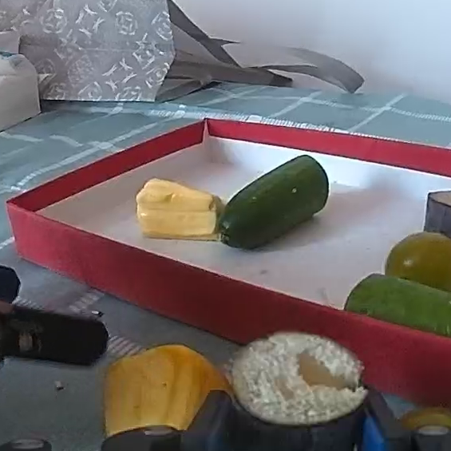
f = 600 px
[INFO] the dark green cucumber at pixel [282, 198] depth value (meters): 0.32
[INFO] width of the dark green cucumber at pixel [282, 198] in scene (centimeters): 3
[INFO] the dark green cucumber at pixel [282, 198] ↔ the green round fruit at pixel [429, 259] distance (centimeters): 10
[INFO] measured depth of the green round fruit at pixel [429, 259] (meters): 0.25
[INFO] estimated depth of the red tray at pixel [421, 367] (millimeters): 197
